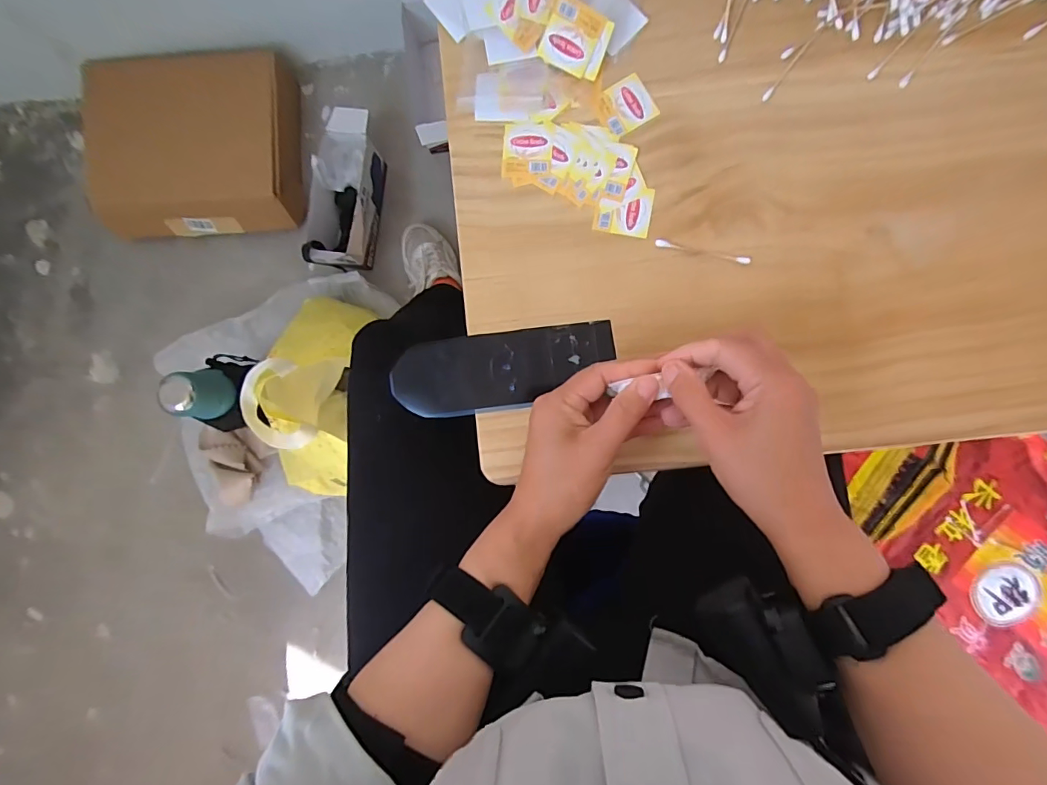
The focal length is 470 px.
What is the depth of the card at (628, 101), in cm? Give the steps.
Edge pixels: (605, 124), (651, 96)
Physical span ≈ 4.2 cm
Span in the image = √((651 − 605)² + (124 − 96)²) = 54 px
Depth = focal length × physical span ÷ span in the image = 470 × 4.2 ÷ 54 = 36.6 cm
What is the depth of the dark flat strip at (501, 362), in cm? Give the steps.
Edge pixels: (389, 385), (615, 358)
Physical span ≈ 18.0 cm
Span in the image = √((615 − 389)² + (385 − 358)²) = 228 px
Depth = focal length × physical span ÷ span in the image = 470 × 18.0 ÷ 228 = 37.1 cm
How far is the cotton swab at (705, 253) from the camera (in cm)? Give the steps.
Edge pixels: (654, 242), (751, 262)
Physical span ≈ 7.6 cm
Span in the image = √((751 − 654)² + (262 − 242)²) = 99 px
Depth = focal length × physical span ÷ span in the image = 470 × 7.6 ÷ 99 = 36.1 cm
